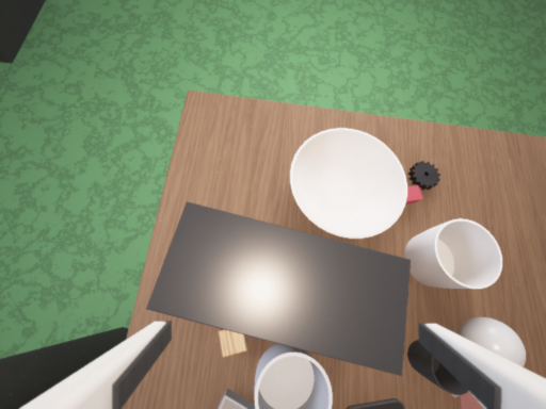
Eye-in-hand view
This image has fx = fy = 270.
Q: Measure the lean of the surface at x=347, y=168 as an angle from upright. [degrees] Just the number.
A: 87
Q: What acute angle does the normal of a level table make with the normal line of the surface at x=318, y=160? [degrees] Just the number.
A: 34
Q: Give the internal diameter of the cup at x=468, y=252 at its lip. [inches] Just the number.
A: 3
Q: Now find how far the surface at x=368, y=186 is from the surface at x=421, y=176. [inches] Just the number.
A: 3
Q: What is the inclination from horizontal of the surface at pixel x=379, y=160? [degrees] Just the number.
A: 48
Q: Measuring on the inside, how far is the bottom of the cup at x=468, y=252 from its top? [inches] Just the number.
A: 3
